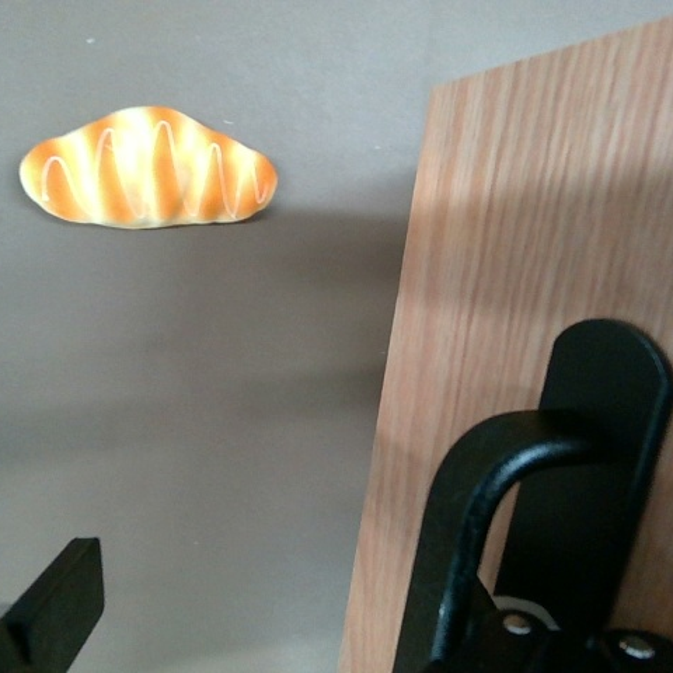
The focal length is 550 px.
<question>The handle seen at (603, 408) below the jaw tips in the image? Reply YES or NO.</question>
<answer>NO</answer>
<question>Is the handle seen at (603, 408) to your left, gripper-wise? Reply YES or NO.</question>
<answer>NO</answer>
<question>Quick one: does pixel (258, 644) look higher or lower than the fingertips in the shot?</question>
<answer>lower</answer>
